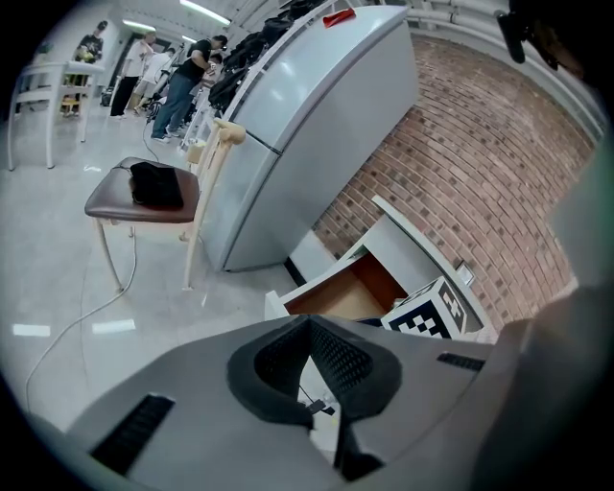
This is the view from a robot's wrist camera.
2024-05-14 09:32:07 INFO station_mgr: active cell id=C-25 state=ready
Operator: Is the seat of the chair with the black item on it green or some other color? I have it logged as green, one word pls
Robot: Brown
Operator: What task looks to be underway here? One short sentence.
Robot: It looks like a gripper is working around an open drawer, but the exact task isn't clear.
Operator: Range to the drawer at pixel (x=336, y=292)?
Robot: 373 mm.
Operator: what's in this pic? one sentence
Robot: A tilted fisheye view past a gripper shows an open drawer with a black-and-white patterned block, a chair with a black item on it, a large pale fridge-like unit, a brick-patterned wall and people in the background.
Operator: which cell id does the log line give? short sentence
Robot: The active cell id is C-25.
Operator: camera to pixel (x=385, y=185) distance pls
Robot: 740 mm.
